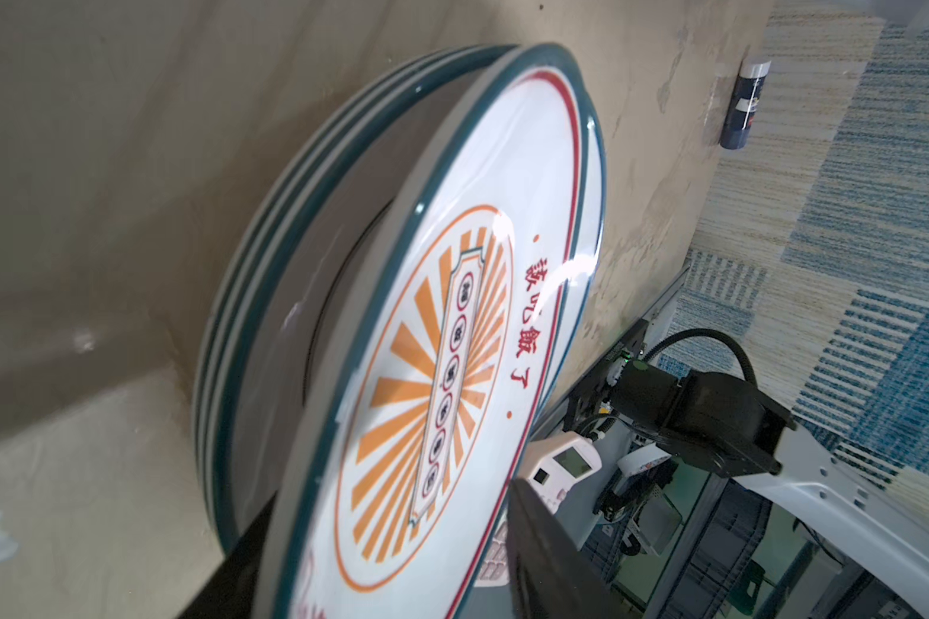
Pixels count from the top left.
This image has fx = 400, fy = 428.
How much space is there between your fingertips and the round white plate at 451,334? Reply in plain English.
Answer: Around 5.7 centimeters to the round white plate at 451,334.
